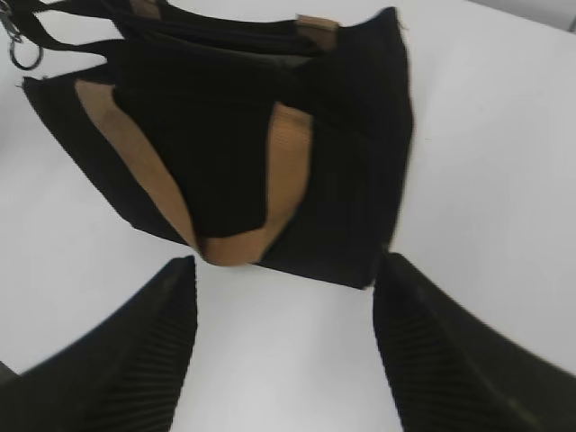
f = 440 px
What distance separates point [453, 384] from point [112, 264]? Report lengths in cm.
41.5 cm
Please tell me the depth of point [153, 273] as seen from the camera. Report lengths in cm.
42.4 cm
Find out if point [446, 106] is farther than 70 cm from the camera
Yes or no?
No
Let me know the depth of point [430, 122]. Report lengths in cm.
42.7 cm
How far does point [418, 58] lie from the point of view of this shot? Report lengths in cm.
45.2 cm
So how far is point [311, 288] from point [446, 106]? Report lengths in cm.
21.8 cm
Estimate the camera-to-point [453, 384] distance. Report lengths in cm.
7.1 cm
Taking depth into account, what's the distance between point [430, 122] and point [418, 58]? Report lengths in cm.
7.5 cm
